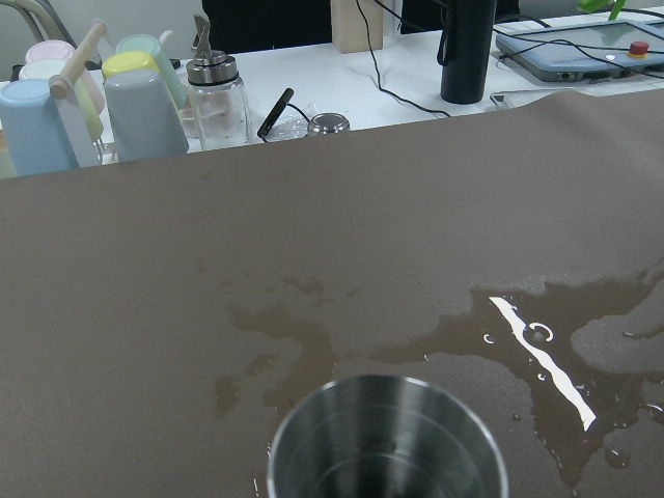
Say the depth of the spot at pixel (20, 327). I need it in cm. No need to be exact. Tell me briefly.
Roughly 30 centimeters from the viewpoint.

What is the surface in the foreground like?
It is a flat, brownish-grey surface with liquid spilled on it.

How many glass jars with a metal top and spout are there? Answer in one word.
One

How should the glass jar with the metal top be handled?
Grip it gently around its glass body and keep it upright, since it could break or spill.

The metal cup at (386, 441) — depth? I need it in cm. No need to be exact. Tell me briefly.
Somewhere near 21 centimeters.

